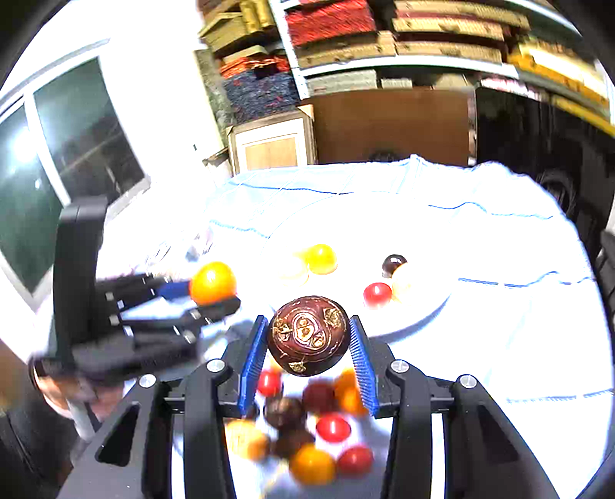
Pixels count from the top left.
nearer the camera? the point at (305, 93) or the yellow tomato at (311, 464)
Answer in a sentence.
The yellow tomato at (311, 464) is closest.
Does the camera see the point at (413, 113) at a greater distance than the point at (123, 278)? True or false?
True
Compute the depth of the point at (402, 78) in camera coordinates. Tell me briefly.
Estimated at 85.3 centimetres.
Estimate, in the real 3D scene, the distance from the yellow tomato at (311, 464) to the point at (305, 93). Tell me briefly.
About 147.6 centimetres.
